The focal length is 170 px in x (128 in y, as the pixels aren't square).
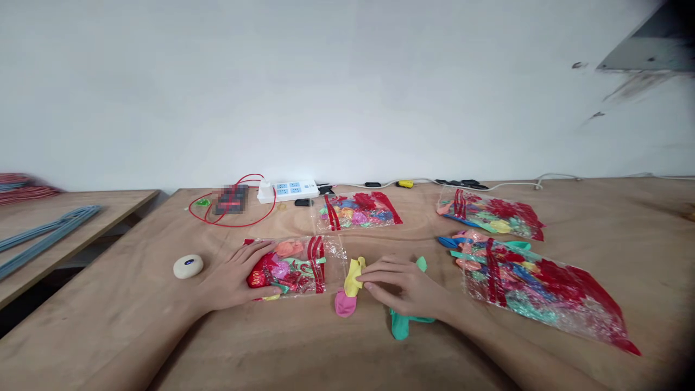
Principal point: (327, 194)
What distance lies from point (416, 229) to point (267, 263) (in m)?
0.384

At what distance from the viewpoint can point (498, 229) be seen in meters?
0.449

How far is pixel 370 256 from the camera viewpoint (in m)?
0.395

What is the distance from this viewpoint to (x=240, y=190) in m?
0.621

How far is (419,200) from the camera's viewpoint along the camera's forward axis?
570 mm

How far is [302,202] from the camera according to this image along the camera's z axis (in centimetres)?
54.0

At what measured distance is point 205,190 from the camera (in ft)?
2.030

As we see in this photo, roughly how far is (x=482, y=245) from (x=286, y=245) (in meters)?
0.441

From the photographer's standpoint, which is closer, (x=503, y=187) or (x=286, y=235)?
(x=286, y=235)

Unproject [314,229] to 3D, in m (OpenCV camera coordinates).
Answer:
(-0.033, 0.119, 0.447)

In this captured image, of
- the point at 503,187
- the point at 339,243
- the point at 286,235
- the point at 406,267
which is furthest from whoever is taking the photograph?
the point at 503,187

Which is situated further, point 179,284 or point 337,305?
point 179,284

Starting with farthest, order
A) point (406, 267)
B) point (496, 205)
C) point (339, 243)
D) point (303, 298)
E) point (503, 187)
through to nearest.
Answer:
1. point (503, 187)
2. point (496, 205)
3. point (339, 243)
4. point (303, 298)
5. point (406, 267)

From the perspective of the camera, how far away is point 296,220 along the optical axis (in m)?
0.484

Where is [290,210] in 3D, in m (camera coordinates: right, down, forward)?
(-0.113, 0.062, 0.525)

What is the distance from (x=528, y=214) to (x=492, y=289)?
31.8 cm

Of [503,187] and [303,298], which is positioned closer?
[303,298]

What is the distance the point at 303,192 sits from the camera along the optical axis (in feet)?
1.814

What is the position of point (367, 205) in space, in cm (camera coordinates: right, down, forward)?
(11.1, 3.7, 48.0)

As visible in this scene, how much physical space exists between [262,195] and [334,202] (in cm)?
22.5

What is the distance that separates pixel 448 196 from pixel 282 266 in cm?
55.4

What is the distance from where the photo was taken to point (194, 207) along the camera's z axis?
541mm

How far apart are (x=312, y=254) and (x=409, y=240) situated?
0.262 m
